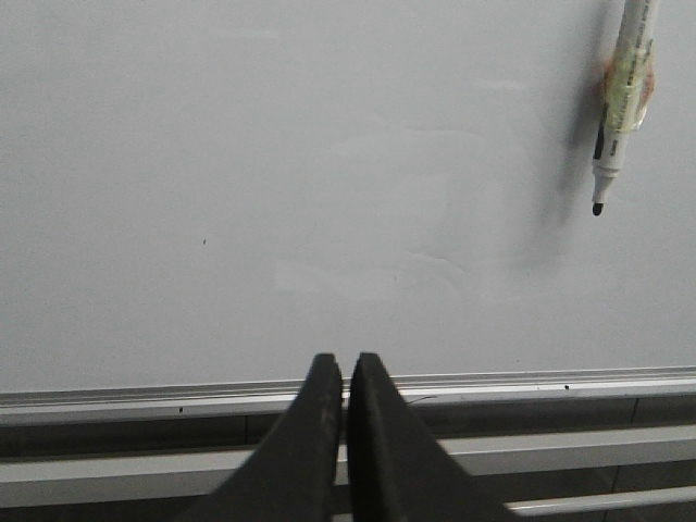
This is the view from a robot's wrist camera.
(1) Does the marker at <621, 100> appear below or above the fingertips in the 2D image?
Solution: The marker at <621, 100> appears above the fingertips in the 2D image.
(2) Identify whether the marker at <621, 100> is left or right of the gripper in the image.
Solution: Should be right.
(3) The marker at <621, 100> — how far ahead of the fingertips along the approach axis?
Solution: 0.194m from the fingertips.
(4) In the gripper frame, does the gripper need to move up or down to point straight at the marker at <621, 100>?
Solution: Go up.
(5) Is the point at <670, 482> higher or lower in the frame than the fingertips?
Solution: In the frame, the point at <670, 482> appears lower than the fingertips.
